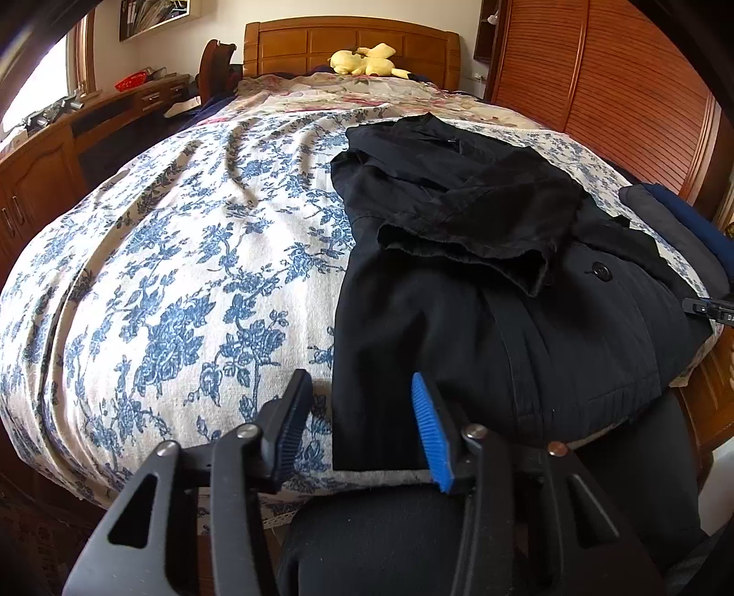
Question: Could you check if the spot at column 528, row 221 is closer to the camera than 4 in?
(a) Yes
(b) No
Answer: b

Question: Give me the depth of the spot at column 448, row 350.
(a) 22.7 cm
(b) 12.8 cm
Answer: b

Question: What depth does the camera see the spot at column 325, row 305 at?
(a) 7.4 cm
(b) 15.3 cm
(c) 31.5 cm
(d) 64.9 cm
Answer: b

